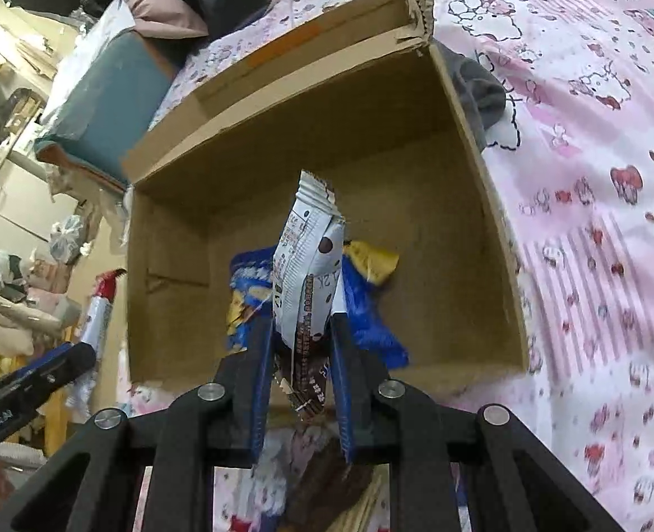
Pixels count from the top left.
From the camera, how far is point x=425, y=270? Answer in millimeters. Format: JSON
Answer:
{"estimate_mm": 250}
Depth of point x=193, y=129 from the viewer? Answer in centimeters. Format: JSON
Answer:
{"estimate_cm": 37.3}
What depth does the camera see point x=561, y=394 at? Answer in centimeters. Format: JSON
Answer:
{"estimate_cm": 17.7}
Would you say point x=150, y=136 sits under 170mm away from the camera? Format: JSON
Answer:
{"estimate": false}
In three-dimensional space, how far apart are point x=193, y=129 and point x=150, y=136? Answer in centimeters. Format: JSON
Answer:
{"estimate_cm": 7.1}
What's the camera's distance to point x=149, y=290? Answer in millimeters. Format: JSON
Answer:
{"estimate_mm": 281}
